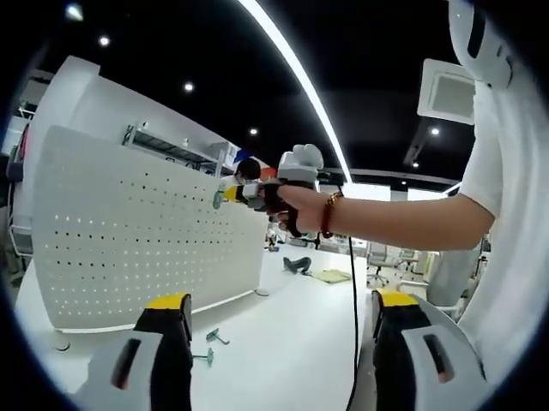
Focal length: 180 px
1. I'm wondering how far the plate at (129,248) is from the white table at (292,342). [millimetres]
410 mm
2. Checking: how far is the surface at (389,259) from the surface at (327,148) (millimetres)?
3068 mm
3. How far is the plate at (129,248) from me, looking through this camera (millimetres)?
254 mm
4. Is the distance from the camera to the white table at (292,342) greater than the distance to the surface at (389,259)?
no
